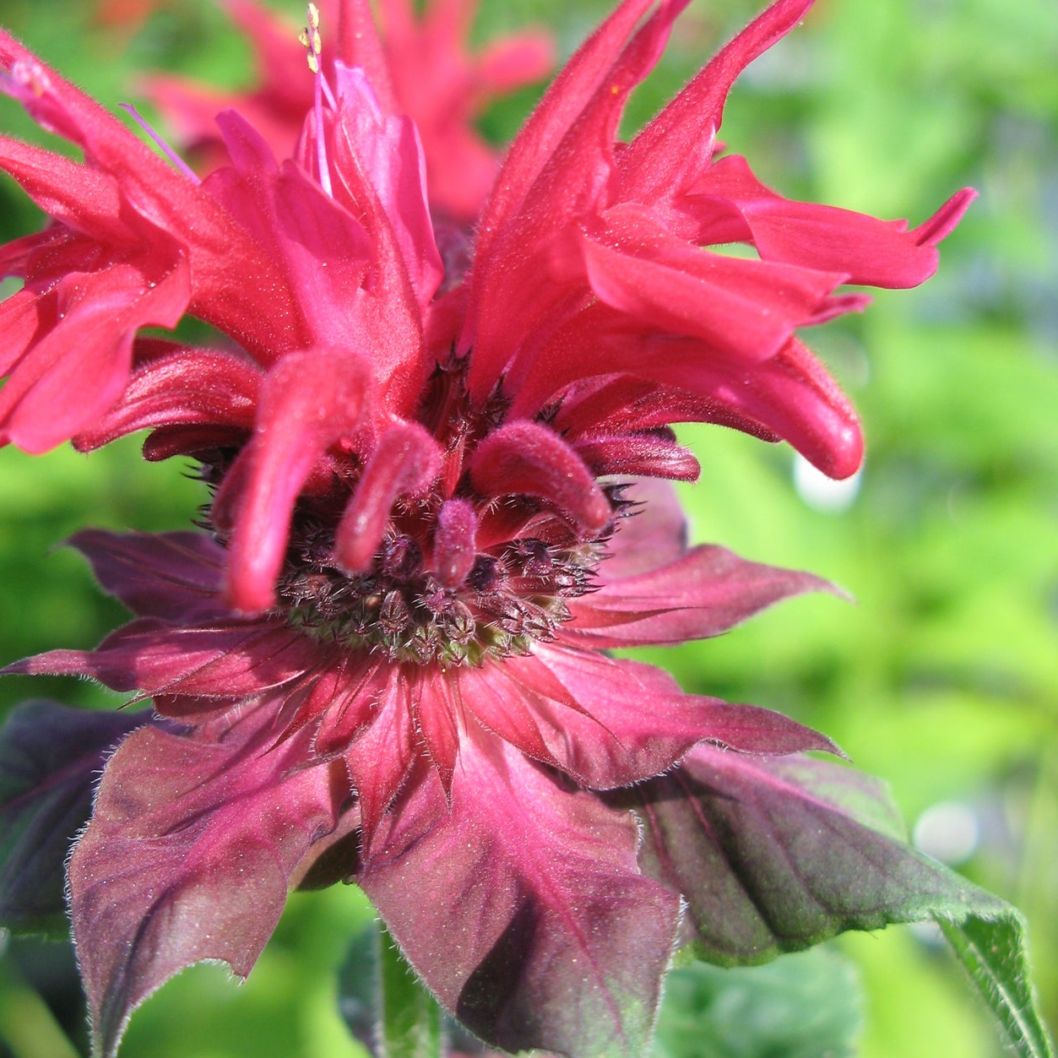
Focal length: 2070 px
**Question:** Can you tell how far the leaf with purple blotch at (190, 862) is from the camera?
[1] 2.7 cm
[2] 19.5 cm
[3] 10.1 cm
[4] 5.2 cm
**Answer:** [3]

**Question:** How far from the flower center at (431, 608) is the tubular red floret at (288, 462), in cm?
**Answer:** 1.4 cm

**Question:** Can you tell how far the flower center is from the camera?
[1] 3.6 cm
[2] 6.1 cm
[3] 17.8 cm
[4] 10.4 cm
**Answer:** [4]

